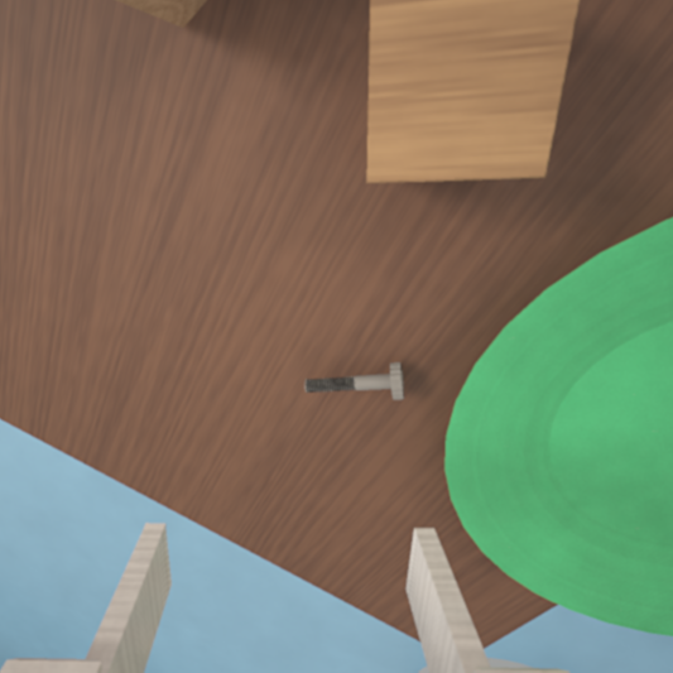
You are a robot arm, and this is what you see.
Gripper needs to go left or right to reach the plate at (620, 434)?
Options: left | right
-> right
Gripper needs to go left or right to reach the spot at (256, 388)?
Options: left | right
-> left
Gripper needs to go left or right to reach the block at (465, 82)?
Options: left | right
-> right
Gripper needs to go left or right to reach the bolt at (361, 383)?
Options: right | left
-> right
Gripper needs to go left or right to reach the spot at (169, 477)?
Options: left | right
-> left
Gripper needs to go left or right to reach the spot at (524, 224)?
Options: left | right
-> right
